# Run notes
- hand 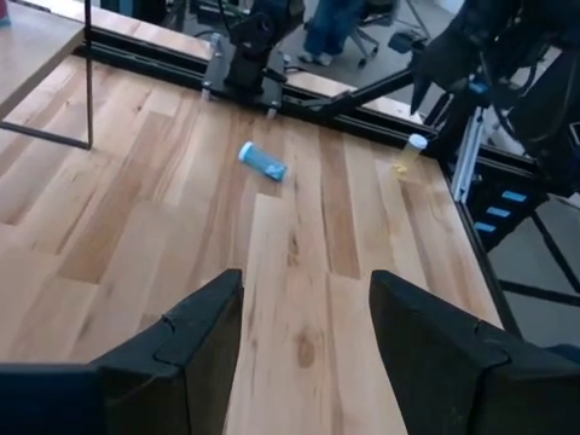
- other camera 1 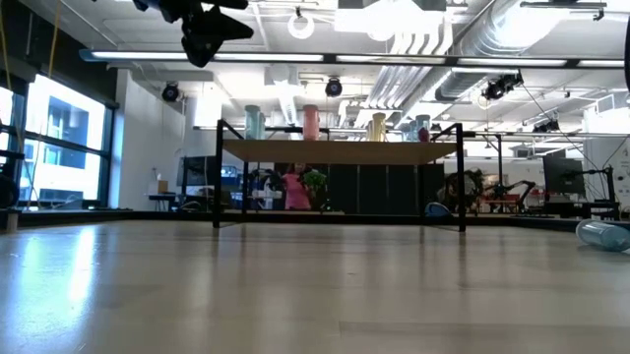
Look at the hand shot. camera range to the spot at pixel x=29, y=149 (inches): 16.8
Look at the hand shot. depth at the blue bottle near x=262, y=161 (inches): 20.4
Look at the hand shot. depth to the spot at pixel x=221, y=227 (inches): 17.2
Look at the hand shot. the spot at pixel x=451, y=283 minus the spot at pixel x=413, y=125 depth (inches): -8.5
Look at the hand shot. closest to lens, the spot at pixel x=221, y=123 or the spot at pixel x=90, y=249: spot at pixel x=90, y=249
